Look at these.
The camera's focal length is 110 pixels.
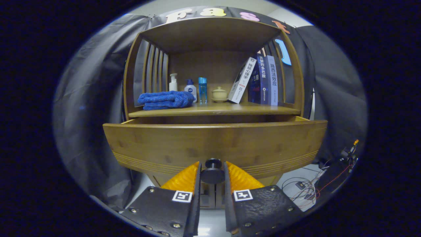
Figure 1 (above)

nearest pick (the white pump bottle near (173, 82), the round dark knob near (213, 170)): round dark knob
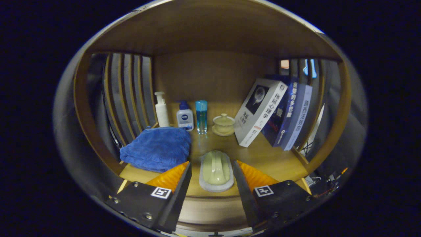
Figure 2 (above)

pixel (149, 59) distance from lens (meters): 0.297
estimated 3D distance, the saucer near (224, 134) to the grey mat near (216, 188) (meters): 0.238
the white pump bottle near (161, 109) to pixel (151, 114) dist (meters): 0.069
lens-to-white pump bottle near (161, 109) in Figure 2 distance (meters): 0.370
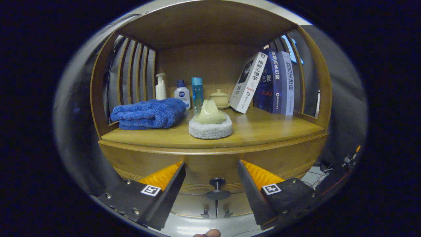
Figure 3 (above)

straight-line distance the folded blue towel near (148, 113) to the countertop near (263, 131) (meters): 0.225
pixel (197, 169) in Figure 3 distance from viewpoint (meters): 0.142
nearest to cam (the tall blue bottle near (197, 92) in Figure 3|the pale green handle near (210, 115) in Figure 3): pale green handle
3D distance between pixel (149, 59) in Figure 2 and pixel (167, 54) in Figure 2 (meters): 0.082
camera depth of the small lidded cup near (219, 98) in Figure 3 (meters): 0.372
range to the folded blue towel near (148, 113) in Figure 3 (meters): 0.189
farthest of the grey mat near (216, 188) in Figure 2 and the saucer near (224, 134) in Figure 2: saucer
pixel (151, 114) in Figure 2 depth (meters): 0.395
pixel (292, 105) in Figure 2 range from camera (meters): 0.249
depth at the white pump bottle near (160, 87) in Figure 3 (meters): 0.383
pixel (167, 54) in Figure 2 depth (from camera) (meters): 0.324
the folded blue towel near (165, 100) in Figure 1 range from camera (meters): 0.304
